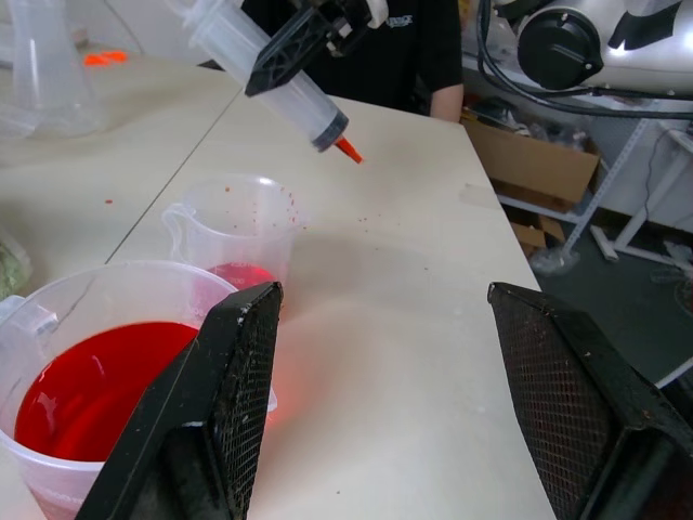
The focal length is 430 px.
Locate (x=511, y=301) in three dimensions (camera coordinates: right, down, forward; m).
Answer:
(0.034, 0.008, 0.086)

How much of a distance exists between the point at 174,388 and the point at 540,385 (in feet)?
0.204

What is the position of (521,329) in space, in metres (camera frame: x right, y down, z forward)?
(0.035, 0.013, 0.085)

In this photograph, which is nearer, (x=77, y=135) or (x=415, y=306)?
(x=415, y=306)

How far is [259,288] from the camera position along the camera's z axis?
0.093 m

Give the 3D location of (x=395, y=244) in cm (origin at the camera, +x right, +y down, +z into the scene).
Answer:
(5.2, -2.0, 43.2)

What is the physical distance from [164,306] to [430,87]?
0.958 metres

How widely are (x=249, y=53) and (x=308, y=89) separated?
42 mm

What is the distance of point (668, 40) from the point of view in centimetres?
29.7

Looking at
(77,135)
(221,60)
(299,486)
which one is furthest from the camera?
(77,135)

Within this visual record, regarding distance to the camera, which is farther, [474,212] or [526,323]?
[474,212]

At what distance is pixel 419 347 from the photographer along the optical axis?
0.328m

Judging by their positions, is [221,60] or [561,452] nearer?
[561,452]

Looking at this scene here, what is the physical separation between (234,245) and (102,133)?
0.335 meters

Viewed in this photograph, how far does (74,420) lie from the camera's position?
19.0 cm

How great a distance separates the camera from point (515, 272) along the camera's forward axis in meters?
0.443

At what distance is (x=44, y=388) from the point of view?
0.175 metres

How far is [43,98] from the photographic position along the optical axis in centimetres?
43.8

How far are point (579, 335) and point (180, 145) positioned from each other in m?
0.510

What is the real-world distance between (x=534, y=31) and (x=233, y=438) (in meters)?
0.359

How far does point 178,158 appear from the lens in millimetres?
475

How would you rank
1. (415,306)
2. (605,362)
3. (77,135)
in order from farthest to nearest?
(77,135), (415,306), (605,362)

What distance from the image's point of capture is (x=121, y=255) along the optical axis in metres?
0.337
